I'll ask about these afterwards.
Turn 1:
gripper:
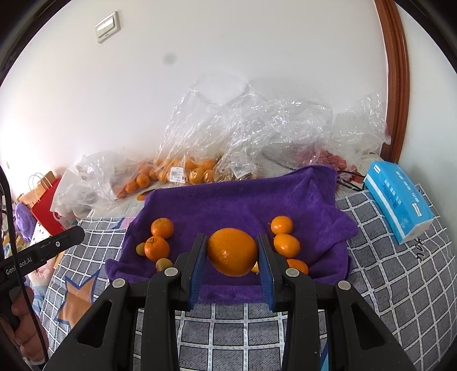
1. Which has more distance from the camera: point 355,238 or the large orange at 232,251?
Point 355,238
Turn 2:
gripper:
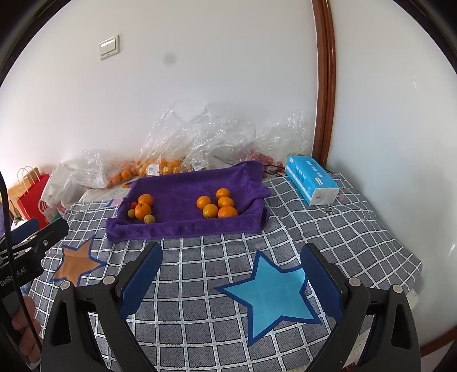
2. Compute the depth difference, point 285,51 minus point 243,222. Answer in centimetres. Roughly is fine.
11 centimetres
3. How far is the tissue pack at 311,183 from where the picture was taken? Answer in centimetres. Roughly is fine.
38 centimetres
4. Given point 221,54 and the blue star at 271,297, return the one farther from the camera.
Point 221,54
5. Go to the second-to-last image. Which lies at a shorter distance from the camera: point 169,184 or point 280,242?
Point 280,242
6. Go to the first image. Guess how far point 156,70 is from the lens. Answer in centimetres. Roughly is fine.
34 centimetres
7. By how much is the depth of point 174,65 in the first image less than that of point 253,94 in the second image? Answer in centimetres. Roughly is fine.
21 centimetres
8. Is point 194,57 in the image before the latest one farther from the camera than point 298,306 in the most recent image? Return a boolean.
True
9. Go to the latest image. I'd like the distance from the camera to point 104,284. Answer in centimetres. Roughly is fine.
6 centimetres
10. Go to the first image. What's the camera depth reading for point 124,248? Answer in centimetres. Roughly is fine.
25 centimetres
